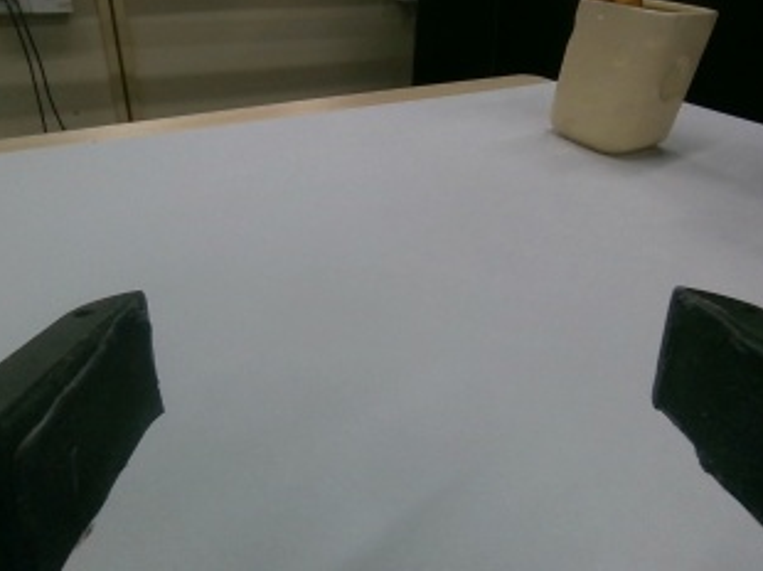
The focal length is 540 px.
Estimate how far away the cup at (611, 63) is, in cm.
42.6
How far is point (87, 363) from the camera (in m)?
0.070
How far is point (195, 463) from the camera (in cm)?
17.5
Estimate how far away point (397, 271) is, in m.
0.276
